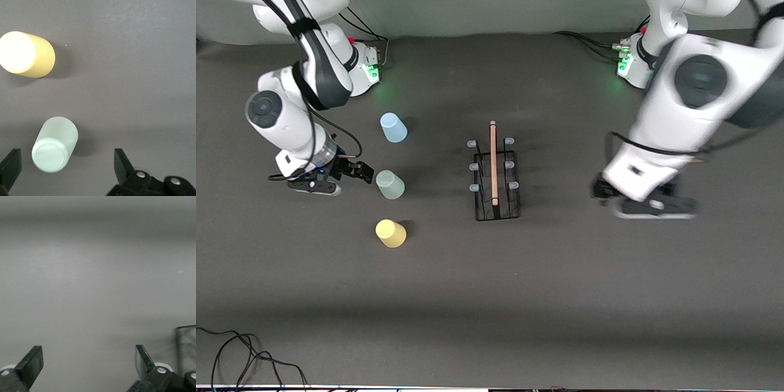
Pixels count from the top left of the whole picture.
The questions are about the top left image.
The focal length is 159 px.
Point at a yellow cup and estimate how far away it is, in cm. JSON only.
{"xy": [25, 54], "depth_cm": 21.2}
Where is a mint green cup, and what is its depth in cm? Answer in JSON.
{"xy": [54, 143], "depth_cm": 21.8}
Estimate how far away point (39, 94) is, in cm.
30.7
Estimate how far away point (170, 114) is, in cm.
29.8
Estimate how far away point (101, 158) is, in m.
0.322
